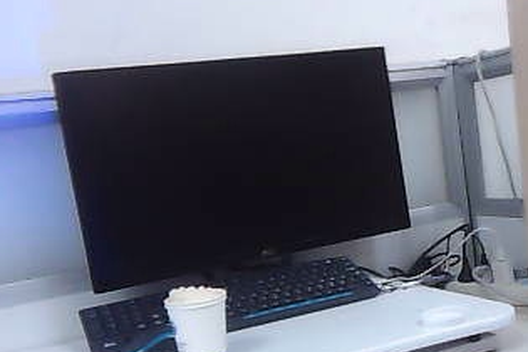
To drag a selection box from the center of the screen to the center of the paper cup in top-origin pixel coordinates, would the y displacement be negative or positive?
Positive.
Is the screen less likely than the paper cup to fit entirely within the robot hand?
Yes.
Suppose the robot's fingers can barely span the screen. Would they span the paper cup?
Yes.
